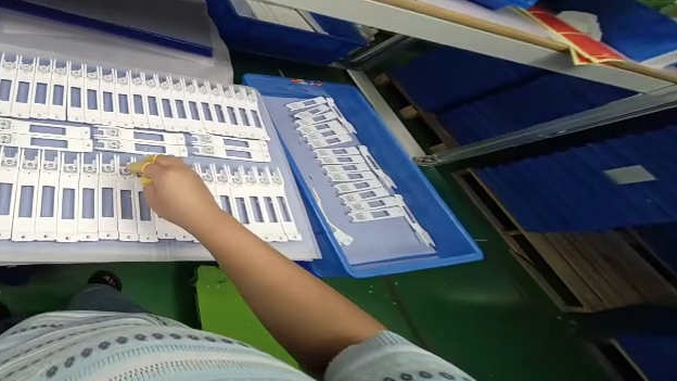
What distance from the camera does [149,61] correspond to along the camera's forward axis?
1.772 ft

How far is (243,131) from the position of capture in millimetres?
596

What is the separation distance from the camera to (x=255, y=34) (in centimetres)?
113.9

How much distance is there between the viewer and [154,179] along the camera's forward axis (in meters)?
0.356

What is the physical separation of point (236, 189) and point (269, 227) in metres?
0.081

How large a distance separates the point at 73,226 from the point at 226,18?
1.025 metres

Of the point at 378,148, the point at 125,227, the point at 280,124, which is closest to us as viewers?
the point at 125,227

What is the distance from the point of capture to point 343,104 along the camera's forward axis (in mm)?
1098

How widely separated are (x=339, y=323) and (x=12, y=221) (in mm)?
330

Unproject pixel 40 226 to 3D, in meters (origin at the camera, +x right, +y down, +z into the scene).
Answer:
(-0.281, 0.072, 0.300)

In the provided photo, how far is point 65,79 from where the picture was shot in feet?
1.218

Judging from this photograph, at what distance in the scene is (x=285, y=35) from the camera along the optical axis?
1.249 metres

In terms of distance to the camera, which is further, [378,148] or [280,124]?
[378,148]

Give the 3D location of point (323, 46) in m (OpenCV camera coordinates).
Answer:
(0.002, -0.682, 1.398)

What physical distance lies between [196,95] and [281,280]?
0.386 meters

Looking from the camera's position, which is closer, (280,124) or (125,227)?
(125,227)

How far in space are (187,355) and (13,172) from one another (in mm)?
288

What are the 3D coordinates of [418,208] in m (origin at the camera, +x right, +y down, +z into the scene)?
(0.161, 0.049, 1.103)

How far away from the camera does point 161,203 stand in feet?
1.171

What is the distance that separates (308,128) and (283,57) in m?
0.540

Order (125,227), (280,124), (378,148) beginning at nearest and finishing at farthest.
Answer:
(125,227) → (280,124) → (378,148)

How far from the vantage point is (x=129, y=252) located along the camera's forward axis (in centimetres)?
38.2
